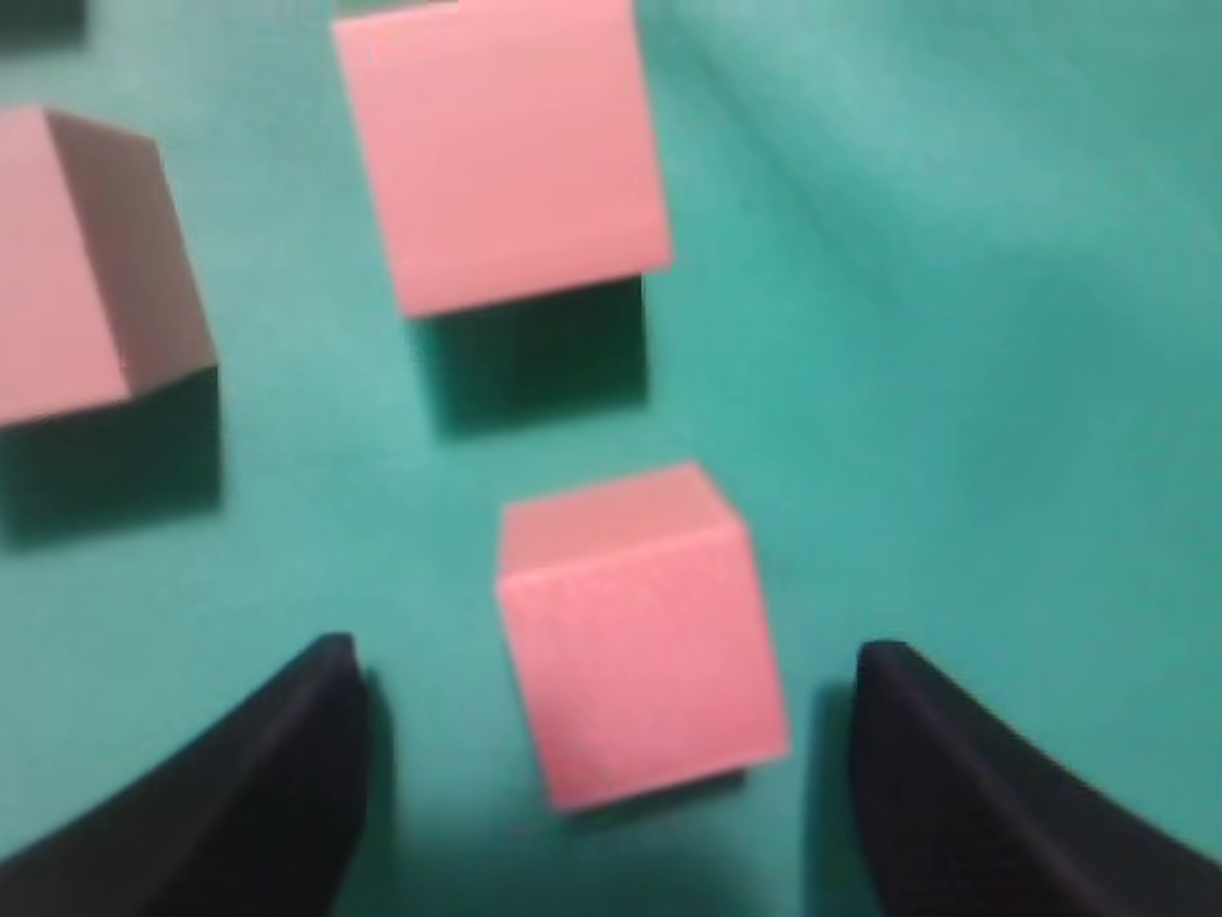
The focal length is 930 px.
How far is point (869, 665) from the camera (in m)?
0.109
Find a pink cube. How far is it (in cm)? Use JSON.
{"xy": [640, 631], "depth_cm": 10.9}
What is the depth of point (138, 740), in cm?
13.6
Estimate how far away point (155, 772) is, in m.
0.083
